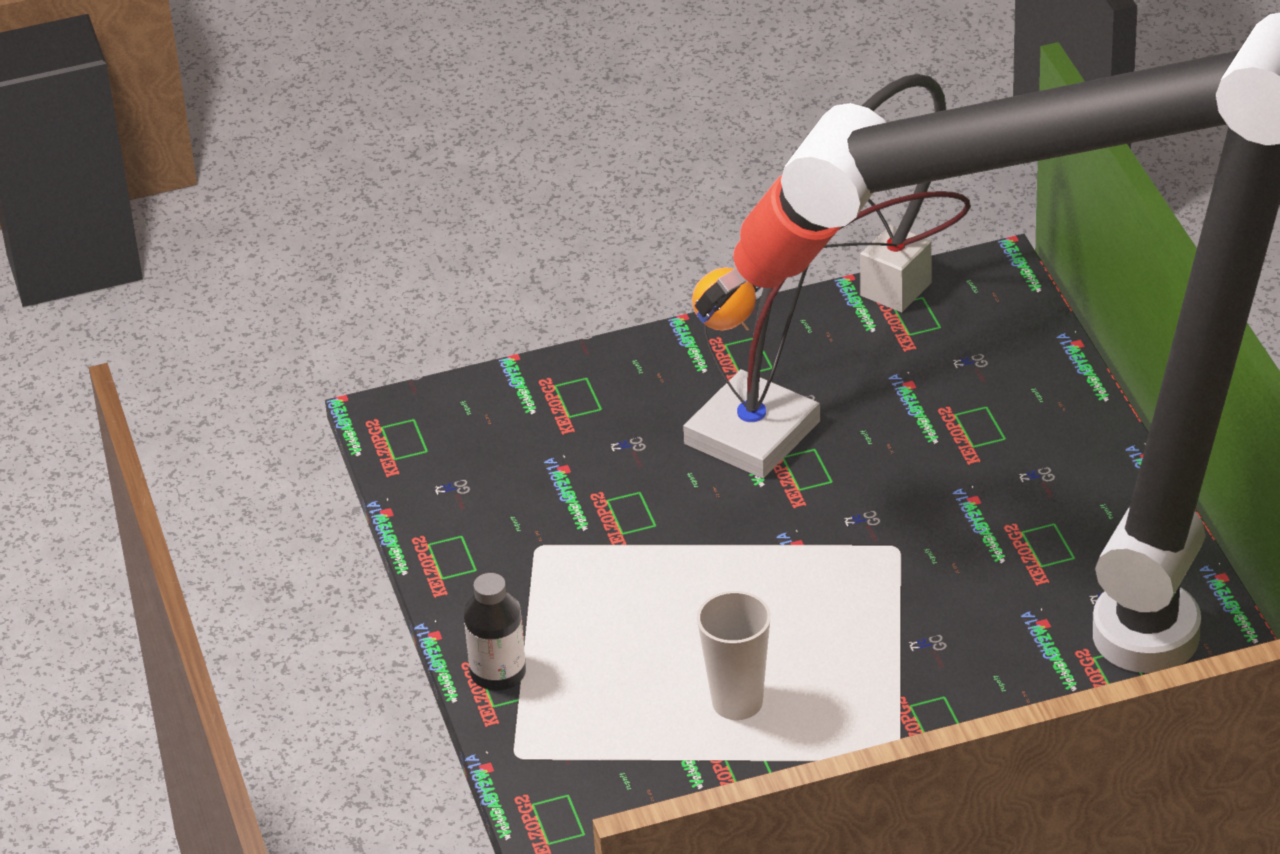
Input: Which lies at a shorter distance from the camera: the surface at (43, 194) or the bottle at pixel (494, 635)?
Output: bottle at pixel (494, 635)
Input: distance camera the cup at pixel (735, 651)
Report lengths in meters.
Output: 3.68
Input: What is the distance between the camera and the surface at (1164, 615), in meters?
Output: 3.75
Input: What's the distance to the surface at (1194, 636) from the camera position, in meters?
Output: 3.77
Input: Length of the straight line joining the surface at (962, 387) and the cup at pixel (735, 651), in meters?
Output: 0.55
